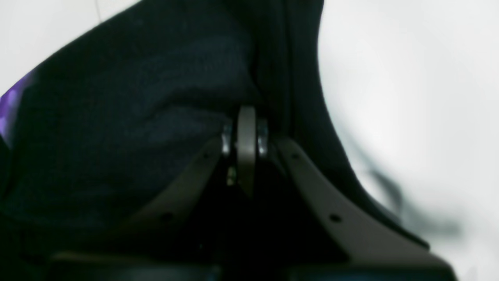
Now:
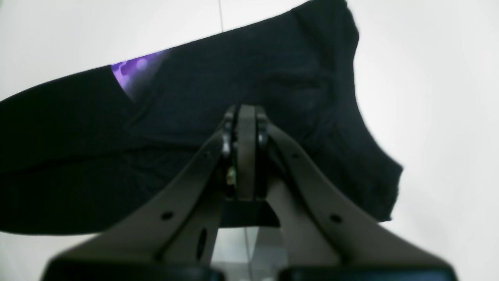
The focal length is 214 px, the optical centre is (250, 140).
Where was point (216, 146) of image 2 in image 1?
on the gripper
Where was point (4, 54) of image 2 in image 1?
out of view
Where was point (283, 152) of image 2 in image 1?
on the gripper
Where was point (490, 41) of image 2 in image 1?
out of view
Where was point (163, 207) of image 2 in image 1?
on the gripper
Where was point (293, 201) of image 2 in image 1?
on the gripper
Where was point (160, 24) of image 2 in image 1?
out of view
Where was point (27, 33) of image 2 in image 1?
out of view
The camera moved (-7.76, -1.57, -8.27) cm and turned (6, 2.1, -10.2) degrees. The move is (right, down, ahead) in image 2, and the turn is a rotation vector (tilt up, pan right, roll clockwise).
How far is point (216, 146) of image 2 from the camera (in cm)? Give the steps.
Same point in image 1: it moves with the camera, so can't triangulate
Estimated depth ≈ 9.3 cm
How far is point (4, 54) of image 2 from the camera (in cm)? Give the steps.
Same point in image 1: out of view, so can't triangulate
Estimated depth ≈ 28.5 cm
